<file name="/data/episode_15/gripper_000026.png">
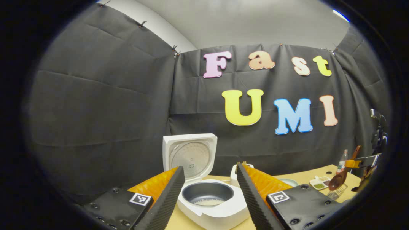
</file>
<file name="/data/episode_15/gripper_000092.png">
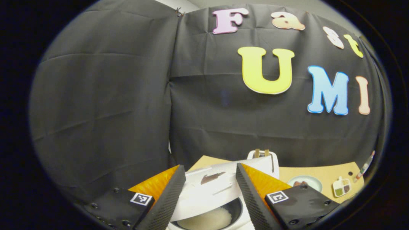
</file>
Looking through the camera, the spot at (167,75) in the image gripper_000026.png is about 1.3 metres away.
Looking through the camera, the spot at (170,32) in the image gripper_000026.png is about 2.1 metres away.
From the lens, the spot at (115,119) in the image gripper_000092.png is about 0.6 metres away.
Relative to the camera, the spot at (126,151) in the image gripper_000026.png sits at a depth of 0.7 metres.
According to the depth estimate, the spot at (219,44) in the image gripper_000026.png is 2.6 metres from the camera.
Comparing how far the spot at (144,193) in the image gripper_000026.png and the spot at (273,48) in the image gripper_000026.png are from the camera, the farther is the spot at (273,48) in the image gripper_000026.png.
